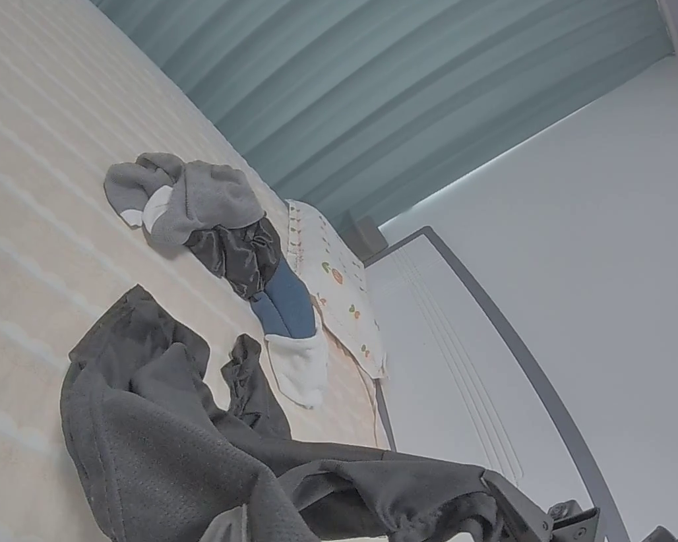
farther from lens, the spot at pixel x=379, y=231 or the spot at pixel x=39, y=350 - the spot at pixel x=379, y=231
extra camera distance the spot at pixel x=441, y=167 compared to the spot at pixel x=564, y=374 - 1016 mm
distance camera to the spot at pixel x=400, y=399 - 949 mm
